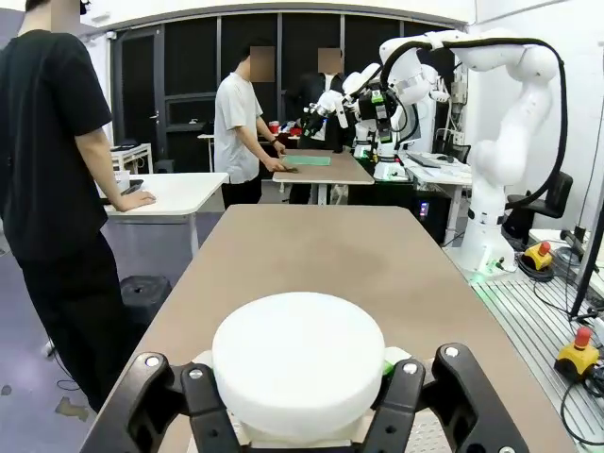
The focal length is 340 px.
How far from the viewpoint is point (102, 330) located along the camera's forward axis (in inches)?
37.79

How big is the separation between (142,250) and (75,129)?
2.210 m

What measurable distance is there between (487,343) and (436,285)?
0.626 feet

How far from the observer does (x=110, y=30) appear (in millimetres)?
3650

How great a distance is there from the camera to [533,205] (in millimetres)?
2331

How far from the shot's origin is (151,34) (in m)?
3.977

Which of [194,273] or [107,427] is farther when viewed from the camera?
[194,273]

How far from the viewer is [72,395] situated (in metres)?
1.232

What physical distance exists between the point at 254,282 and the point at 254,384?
572 mm

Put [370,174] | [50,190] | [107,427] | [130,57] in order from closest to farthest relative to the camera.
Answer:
[107,427] → [50,190] → [370,174] → [130,57]

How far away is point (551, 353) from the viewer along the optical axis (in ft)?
1.986

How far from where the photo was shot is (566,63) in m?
2.251

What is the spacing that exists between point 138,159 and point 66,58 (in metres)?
3.421

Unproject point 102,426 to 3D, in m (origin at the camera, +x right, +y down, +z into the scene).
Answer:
(-0.060, 0.059, 0.080)

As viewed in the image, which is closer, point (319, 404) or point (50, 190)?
point (319, 404)

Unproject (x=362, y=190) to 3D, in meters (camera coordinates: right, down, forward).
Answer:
(0.520, -0.357, 2.828)

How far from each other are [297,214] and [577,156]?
9.533 ft

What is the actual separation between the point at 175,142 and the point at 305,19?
103.45 inches

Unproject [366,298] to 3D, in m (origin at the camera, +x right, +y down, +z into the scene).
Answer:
(0.120, 0.120, 0.607)

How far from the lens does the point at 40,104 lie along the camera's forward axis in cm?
66.7

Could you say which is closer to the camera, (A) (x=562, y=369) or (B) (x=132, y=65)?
(A) (x=562, y=369)

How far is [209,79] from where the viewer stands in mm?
4472

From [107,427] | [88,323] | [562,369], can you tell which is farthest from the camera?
[88,323]
